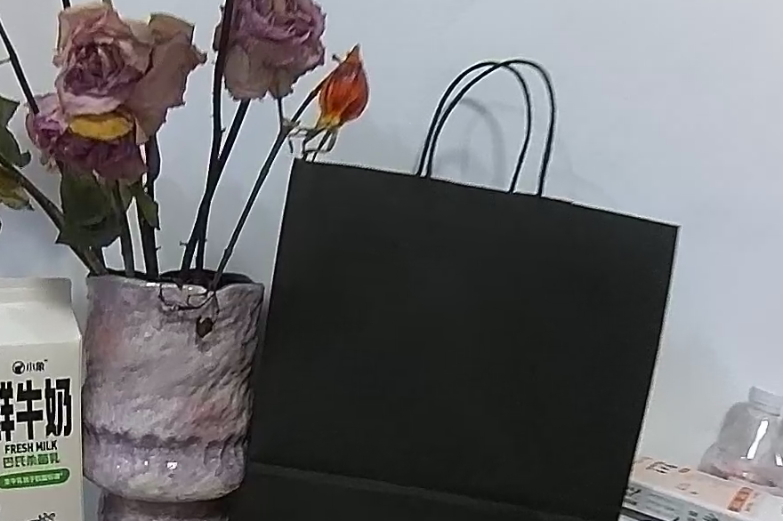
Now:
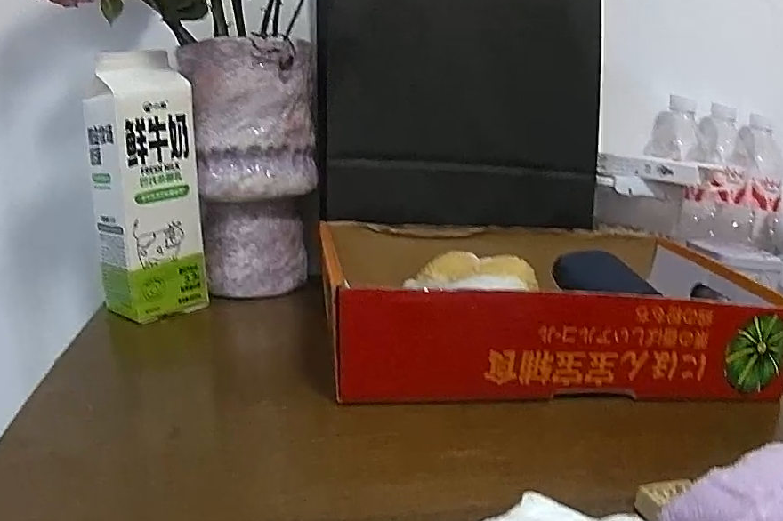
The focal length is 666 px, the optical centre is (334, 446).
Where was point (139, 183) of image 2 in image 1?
[1, 463]
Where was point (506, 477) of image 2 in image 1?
out of view
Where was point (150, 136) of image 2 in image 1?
[19, 406]
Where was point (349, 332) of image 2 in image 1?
out of view
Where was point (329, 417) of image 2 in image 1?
out of view
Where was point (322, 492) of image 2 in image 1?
out of view
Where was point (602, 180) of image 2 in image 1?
out of view
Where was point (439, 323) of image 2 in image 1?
out of view
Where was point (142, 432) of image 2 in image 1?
out of view
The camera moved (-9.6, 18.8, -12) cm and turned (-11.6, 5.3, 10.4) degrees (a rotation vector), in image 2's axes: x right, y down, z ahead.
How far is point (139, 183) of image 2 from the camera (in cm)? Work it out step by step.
In image 1: (1, 463)
Lens distortion: too large to triangulate
Estimated depth: about 49.2 cm
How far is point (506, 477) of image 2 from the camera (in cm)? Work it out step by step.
In image 1: out of view, so can't triangulate
Estimated depth: about 32.0 cm
